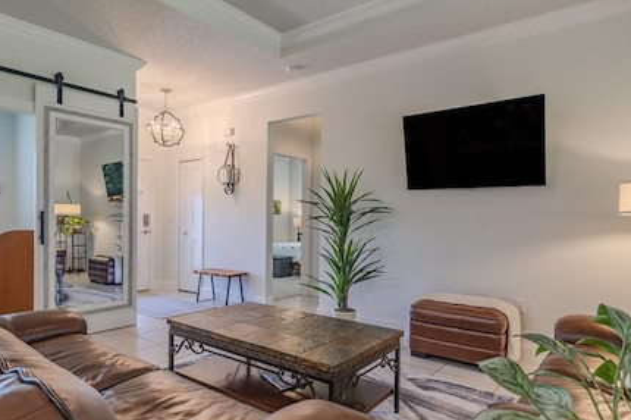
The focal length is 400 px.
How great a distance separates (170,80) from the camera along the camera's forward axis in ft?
16.7

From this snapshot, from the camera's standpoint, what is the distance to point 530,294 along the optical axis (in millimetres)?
3273

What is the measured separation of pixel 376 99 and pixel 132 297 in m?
3.43

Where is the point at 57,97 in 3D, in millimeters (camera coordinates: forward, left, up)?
(3982, 2344, 1018)

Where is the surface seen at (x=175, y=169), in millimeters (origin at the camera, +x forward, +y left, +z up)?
(6641, 2192, 619)

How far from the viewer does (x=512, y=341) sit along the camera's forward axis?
3.06 metres

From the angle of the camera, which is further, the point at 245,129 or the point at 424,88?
the point at 245,129

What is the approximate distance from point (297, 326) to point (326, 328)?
7.5 inches

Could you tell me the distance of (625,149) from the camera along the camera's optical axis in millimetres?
2904

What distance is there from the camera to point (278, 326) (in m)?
2.55

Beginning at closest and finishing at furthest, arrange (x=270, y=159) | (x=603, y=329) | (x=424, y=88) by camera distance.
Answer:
(x=603, y=329), (x=424, y=88), (x=270, y=159)

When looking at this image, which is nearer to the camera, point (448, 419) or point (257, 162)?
point (448, 419)

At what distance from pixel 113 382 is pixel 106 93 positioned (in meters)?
3.39

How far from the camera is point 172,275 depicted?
21.9 feet

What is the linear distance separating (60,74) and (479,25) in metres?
3.81

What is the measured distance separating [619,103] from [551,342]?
128 inches

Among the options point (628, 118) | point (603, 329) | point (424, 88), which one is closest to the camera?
point (603, 329)

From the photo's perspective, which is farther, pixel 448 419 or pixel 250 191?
pixel 250 191

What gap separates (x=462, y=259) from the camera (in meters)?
3.67

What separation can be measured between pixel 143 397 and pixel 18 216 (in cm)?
605

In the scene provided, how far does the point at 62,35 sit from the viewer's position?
3979mm

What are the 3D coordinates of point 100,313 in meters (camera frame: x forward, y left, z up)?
(4.30, 2.19, -1.09)

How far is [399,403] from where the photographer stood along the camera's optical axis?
2465 millimetres
